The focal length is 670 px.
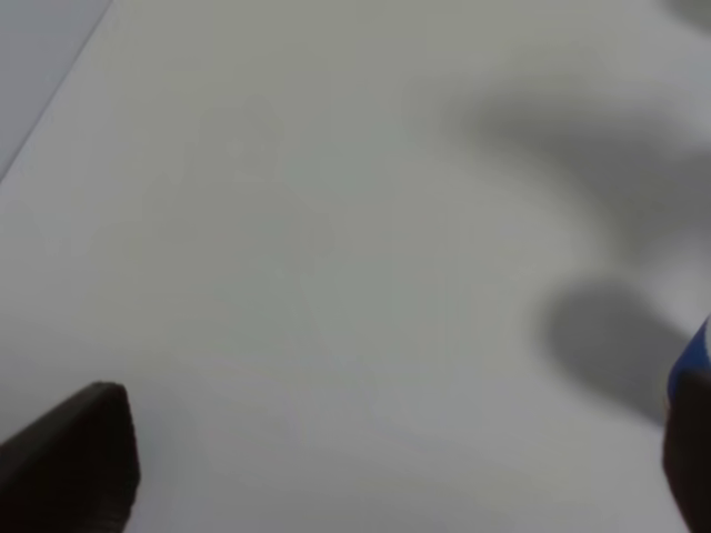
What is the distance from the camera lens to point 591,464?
342 millimetres

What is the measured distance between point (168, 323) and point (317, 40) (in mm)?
278

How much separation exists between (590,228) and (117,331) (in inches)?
11.78

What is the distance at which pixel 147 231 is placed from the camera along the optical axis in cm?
42.3

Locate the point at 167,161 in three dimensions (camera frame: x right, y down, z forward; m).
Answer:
(-0.128, -0.069, 0.463)

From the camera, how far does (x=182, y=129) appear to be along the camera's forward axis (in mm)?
481

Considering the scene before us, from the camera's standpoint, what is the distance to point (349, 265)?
415mm

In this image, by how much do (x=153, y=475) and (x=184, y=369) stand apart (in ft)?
0.192

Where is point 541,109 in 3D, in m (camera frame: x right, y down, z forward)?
(0.140, -0.115, 0.509)

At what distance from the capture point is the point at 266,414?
1.144 ft

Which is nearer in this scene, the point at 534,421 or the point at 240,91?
the point at 534,421

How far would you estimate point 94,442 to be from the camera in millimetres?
95

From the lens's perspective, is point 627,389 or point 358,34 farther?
point 358,34

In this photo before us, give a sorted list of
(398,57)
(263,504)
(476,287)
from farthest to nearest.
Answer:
(398,57)
(476,287)
(263,504)

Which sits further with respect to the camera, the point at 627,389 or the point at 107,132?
the point at 107,132

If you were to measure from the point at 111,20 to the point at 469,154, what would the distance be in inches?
12.12

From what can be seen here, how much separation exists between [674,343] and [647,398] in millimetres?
44

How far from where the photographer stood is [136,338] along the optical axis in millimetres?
373

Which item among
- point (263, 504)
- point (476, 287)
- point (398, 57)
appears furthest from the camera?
point (398, 57)

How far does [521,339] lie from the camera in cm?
38.8

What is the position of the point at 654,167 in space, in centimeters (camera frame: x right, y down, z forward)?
(21.1, -6.7, 48.0)

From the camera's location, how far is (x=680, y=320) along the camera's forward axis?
1.317ft

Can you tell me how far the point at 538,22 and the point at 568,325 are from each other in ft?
0.979
